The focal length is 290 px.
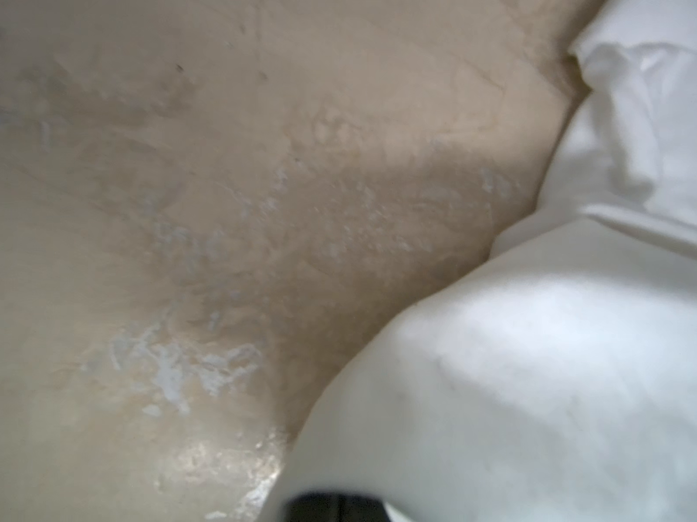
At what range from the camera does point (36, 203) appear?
0.399 feet

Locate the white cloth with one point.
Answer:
[569,384]

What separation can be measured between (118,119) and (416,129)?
5.60 inches

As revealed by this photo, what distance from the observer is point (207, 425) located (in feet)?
0.447

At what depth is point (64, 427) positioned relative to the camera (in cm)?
12.6

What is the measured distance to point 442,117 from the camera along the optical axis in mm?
155

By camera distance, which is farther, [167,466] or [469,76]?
[469,76]

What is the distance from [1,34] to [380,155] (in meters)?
0.175

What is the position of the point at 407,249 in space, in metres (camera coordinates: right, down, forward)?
(0.030, -0.006, 0.153)

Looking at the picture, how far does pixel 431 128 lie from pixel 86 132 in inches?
6.48

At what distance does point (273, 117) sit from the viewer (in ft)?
0.457

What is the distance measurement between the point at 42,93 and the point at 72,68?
1.6 centimetres

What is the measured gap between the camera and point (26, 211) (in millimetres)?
121

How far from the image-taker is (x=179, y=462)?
13.4 cm

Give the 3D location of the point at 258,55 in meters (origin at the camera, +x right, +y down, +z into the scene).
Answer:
(-0.044, -0.093, 0.137)

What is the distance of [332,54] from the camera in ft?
0.472

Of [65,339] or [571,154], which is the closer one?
[65,339]
